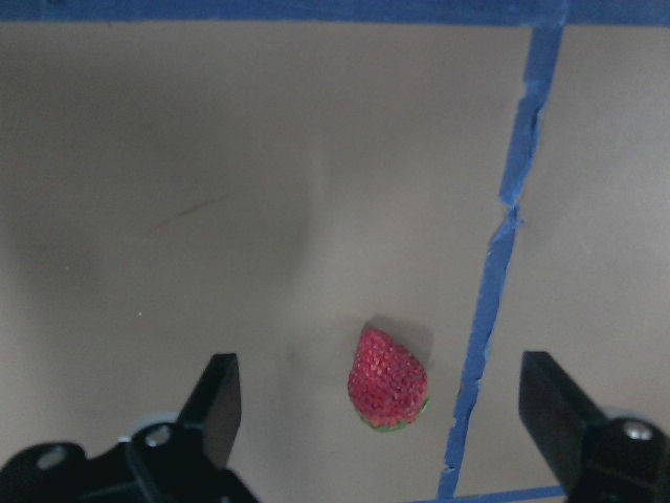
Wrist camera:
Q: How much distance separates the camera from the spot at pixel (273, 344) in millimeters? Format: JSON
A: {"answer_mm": 190}
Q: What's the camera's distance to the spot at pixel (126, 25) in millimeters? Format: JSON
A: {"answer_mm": 131}
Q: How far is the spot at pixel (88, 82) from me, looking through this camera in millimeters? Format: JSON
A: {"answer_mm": 137}
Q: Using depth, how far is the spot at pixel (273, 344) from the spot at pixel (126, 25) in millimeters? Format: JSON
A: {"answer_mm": 118}
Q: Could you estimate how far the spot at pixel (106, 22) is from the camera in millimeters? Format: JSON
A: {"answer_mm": 130}
